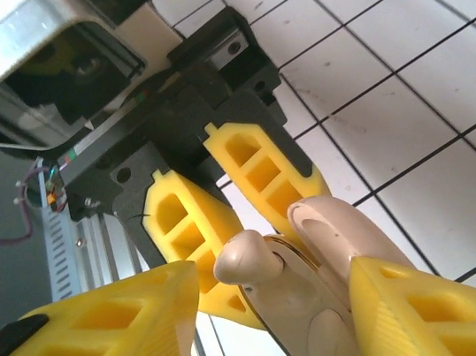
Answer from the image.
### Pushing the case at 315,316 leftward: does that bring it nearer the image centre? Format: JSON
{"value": "yes"}

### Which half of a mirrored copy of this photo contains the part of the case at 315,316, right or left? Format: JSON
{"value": "left"}

